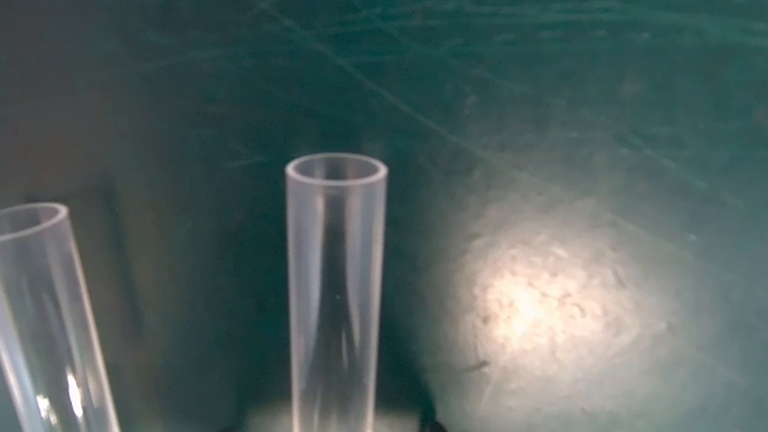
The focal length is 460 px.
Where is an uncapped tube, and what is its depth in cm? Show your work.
Position in the image: (337, 297)
Edges: (290, 351), (378, 351)
Span in the image = 378 − 290 = 88 px
Physical span ≈ 1.6 cm
Distance from the camera = focal length × physical span ÷ span in the image = 460 × 1.6 ÷ 88 = 8.4 cm
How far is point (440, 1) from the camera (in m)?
0.069
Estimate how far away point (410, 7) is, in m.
0.070
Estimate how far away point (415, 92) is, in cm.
7.4
